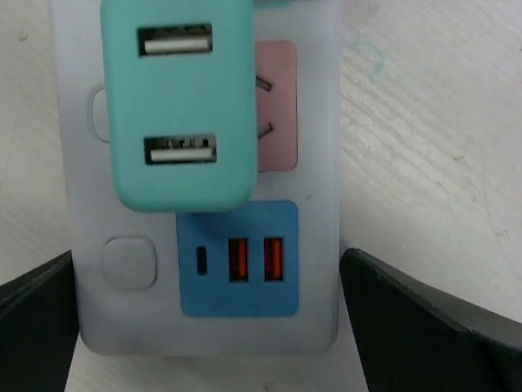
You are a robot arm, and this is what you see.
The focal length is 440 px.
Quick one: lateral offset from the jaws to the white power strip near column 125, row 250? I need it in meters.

0.025 meters left

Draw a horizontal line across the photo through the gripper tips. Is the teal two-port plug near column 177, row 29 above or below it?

Above

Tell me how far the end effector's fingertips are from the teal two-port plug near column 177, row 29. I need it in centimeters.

Approx. 8.9 centimeters

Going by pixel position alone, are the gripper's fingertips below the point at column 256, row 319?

No

